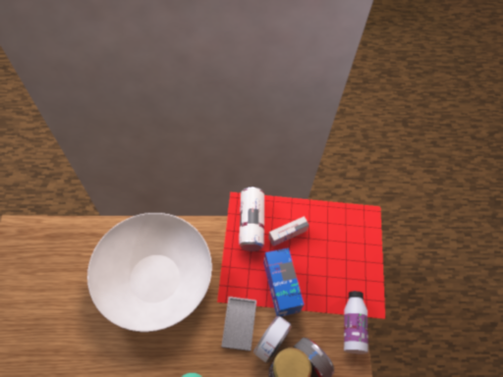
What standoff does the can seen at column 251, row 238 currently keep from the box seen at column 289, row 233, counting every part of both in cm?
1.1
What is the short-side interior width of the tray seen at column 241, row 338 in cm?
5.2
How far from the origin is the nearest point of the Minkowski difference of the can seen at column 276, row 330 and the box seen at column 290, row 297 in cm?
0.8
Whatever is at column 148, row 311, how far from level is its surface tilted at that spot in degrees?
32
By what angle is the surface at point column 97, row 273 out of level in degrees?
52
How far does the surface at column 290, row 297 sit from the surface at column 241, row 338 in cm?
13.0
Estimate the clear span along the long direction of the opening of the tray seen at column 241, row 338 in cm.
9.4
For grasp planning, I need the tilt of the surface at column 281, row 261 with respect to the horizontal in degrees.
0
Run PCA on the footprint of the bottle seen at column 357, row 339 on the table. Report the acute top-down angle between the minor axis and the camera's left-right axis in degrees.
1
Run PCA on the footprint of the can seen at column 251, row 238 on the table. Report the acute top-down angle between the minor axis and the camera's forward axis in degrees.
89
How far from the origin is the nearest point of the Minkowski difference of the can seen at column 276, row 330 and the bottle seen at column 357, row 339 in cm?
10.8
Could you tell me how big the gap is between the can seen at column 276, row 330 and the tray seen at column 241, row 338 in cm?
1.1
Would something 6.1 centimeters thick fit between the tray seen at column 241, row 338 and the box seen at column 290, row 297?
No.
